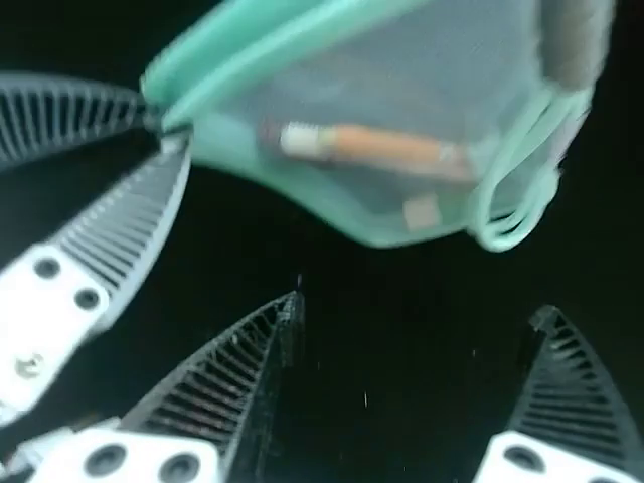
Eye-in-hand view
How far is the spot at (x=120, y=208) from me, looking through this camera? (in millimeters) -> From the viewpoint of this photo, the spot at (x=120, y=208) is 140 mm away.
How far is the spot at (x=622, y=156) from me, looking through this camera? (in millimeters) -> From the viewpoint of this photo, the spot at (x=622, y=156) is 318 mm away.
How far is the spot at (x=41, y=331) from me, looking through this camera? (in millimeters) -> From the viewpoint of this photo, the spot at (x=41, y=331) is 111 mm away.
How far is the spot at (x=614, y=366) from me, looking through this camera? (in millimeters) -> From the viewpoint of this photo, the spot at (x=614, y=366) is 302 mm away.
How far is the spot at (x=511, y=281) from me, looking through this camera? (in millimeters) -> From the viewpoint of this photo, the spot at (x=511, y=281) is 314 mm away.
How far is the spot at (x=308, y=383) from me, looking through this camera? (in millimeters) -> From the viewpoint of this photo, the spot at (x=308, y=383) is 319 mm away.
